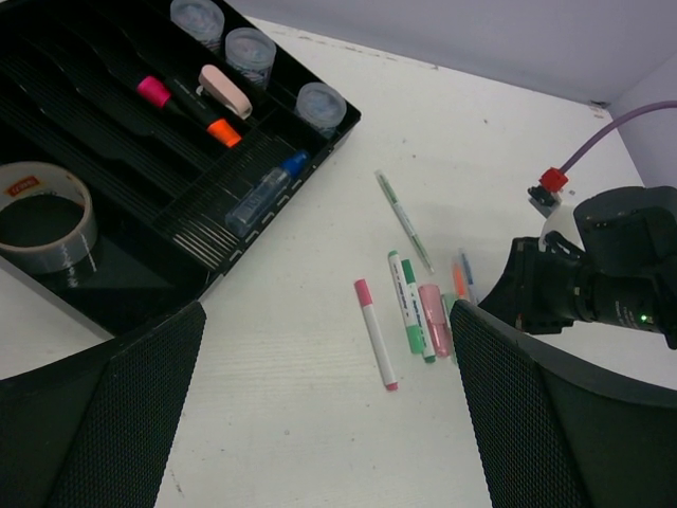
> If you push the green highlighter at (428, 351) sideways from its right side, as seen from the camera, does it move toward the gripper or away from the gripper?
toward the gripper
> To nudge the pink marker at (431, 298) with the gripper, which way should the gripper head, left or right, from the camera's view?
right
> As the wrist camera sees it, which direction, right or left, brings the gripper toward contact with the green highlighter at (428, 351)?
right
> When listing objects in order starting from the image's right edge, does the pink marker at (431, 298) come after or before the gripper?
before
